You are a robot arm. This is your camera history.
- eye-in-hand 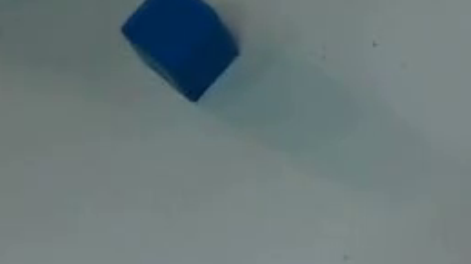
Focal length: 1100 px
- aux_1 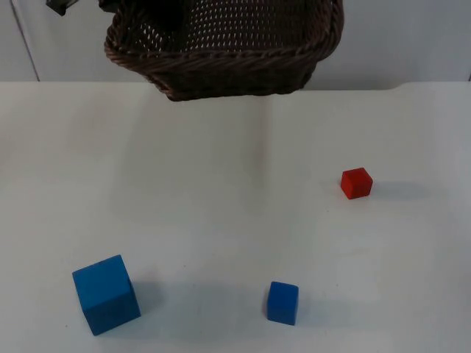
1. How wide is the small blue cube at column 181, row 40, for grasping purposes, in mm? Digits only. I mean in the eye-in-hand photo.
41
